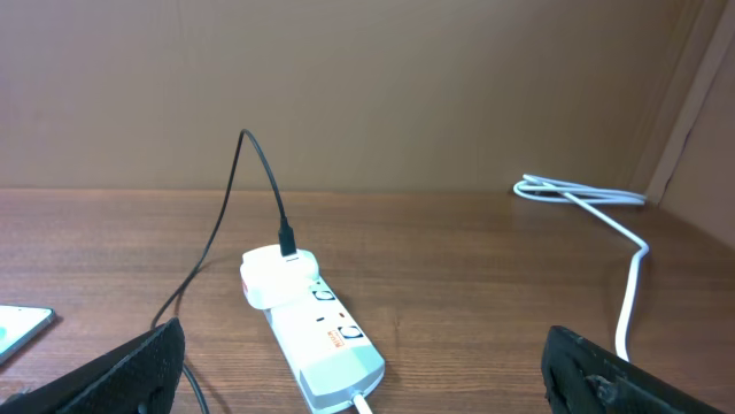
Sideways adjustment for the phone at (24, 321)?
310 millimeters to the left
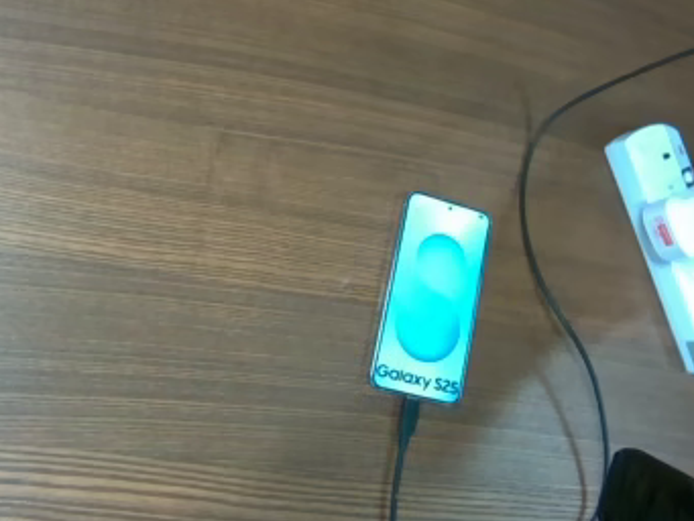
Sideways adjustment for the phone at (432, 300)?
103 millimeters to the right
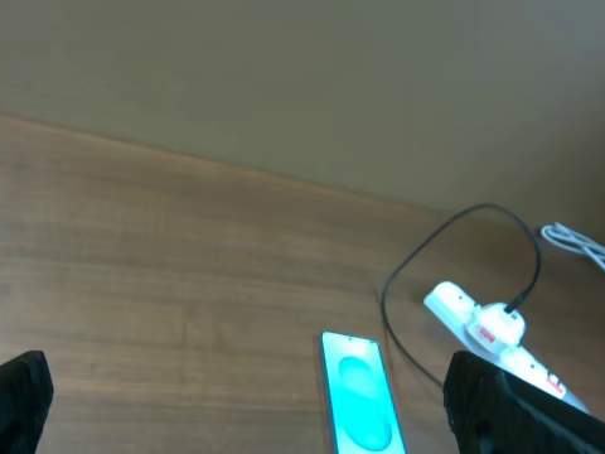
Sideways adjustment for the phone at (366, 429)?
104 millimeters to the right
